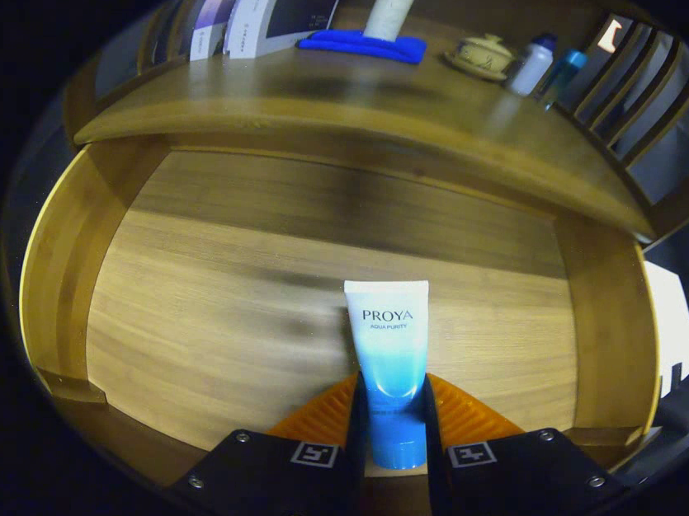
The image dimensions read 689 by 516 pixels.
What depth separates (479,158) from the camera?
0.386 feet

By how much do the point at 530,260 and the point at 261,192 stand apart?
277 mm

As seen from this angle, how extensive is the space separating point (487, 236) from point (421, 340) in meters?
0.18

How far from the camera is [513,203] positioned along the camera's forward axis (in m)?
0.26

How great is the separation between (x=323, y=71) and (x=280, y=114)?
0.299 ft

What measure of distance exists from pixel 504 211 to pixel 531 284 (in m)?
0.10

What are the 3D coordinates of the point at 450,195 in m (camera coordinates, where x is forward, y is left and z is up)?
(0.261, -0.108, 0.076)

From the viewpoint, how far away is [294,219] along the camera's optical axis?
225 millimetres

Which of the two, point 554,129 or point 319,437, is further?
point 554,129

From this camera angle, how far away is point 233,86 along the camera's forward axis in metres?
0.14

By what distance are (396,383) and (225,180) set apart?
24.1 cm

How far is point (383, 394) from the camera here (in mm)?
121

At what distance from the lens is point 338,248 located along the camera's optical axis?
0.22 meters

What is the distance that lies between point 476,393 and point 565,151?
0.25 metres

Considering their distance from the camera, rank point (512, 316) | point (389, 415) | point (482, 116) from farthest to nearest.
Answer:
point (512, 316) > point (482, 116) > point (389, 415)

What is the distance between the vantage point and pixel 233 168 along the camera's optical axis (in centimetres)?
24.4

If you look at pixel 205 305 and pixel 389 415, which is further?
pixel 205 305

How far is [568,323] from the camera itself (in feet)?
0.66

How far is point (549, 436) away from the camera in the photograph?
0.05m

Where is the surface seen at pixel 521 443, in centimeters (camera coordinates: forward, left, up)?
(5.1, -5.1, -6.8)

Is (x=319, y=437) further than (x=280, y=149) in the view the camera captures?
No

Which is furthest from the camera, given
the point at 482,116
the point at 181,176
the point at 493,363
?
the point at 181,176

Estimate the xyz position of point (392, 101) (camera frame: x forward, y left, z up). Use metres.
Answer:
(0.139, -0.024, 0.111)
